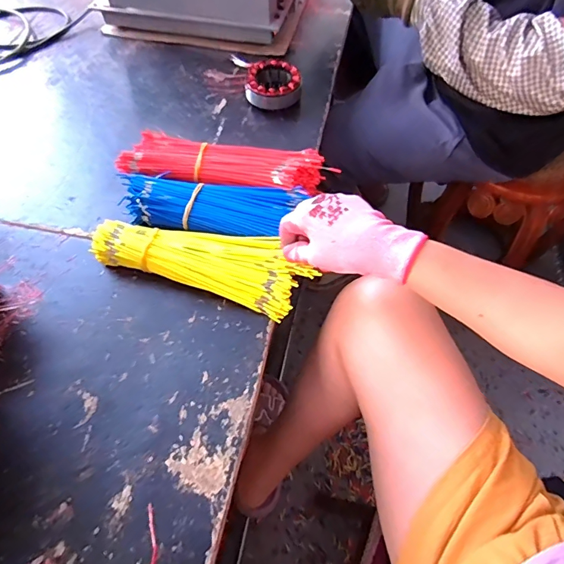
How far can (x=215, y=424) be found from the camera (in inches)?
16.73

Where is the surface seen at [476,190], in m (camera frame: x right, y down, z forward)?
(0.389, -0.182, 0.858)

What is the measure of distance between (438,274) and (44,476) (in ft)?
1.34

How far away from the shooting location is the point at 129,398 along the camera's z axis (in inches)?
17.43

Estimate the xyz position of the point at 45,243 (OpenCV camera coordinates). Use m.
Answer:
(-0.296, -0.049, 0.537)

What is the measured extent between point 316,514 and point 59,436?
0.63 meters

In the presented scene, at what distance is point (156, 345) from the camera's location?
0.47 meters

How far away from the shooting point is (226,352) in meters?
0.47

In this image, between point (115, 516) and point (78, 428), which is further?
point (78, 428)

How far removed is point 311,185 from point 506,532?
0.44m

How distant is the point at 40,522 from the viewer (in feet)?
1.26

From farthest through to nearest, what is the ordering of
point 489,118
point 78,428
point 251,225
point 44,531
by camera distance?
point 489,118, point 251,225, point 78,428, point 44,531

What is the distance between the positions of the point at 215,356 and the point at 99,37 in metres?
0.68

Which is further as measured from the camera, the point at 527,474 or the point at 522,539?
the point at 527,474

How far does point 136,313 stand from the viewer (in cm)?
49.2

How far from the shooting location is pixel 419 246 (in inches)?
14.35

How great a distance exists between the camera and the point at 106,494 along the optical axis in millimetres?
395

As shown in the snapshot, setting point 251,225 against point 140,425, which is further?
point 251,225

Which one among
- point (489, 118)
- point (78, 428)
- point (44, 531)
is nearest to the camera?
point (44, 531)

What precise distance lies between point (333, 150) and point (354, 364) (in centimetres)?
40.7

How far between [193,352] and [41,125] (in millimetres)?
471

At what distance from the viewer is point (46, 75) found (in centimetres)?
72.9

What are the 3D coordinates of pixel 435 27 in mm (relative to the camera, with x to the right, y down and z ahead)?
(222, -368, 621)
